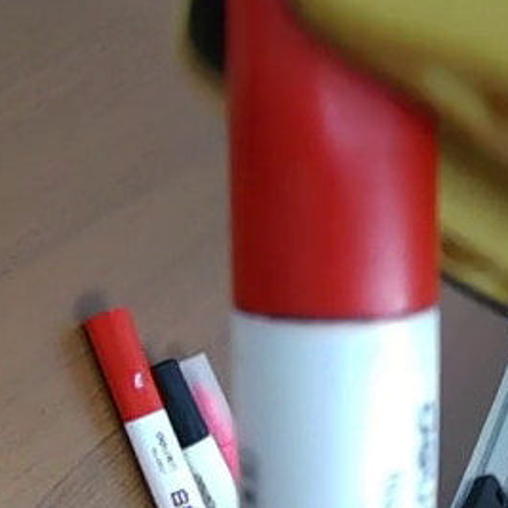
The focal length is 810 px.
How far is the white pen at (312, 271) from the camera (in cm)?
5.1
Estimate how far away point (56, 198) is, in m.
0.279
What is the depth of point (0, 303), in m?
0.243
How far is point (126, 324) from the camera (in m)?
0.268
